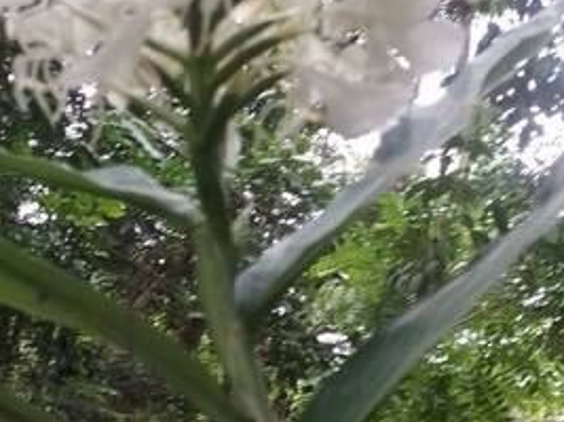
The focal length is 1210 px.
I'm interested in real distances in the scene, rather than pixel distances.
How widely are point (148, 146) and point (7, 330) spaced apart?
345cm

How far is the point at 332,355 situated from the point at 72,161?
1096 millimetres

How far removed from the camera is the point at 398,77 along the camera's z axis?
398mm

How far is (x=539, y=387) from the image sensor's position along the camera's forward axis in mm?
2823

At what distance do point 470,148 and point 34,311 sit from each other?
71.2 inches

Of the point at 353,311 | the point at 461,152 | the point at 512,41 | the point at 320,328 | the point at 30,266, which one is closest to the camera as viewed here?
the point at 30,266

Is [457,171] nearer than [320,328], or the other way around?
[457,171]

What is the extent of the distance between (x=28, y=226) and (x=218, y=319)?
3.27 m

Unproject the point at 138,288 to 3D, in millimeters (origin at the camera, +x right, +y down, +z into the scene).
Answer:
(-441, 238, 3709)

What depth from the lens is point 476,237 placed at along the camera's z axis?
7.63 ft

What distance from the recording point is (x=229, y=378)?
0.40 m

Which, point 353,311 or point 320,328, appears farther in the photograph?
point 320,328

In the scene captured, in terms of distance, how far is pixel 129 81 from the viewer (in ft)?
1.30

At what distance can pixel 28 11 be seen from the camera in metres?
0.43

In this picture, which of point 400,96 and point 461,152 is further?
point 461,152

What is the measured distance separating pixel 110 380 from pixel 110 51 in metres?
3.73

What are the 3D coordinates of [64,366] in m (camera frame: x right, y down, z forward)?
(-0.70, 0.50, 3.86)

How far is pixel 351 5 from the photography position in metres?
0.39

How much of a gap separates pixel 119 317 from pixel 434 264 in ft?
6.13

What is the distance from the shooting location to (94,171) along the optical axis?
1.46ft

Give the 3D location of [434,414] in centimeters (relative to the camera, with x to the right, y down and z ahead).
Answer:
(36, 48, 281)

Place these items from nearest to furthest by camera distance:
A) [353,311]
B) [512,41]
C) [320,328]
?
[512,41]
[353,311]
[320,328]

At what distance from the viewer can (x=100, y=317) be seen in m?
0.38
